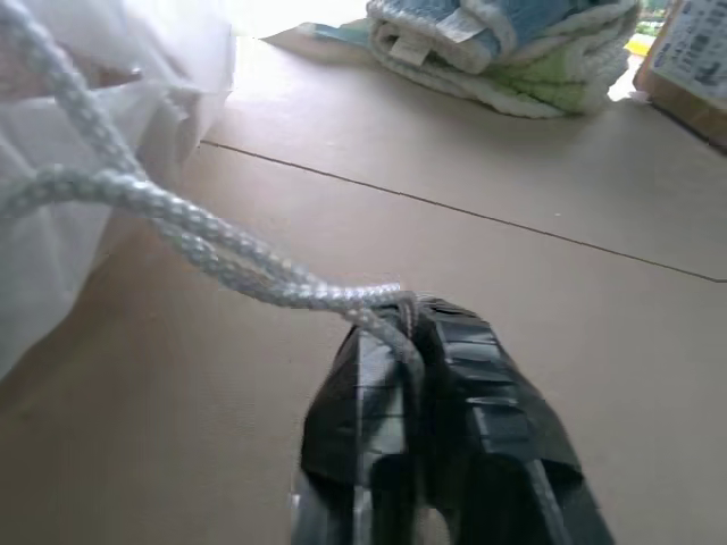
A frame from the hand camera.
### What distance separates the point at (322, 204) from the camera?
About 163 mm.

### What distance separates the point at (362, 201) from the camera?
About 167 mm.

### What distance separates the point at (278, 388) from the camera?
About 105 mm.

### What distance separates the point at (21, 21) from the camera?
About 51 mm.

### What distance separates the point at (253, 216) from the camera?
About 153 mm.

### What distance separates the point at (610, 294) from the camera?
About 147 mm.

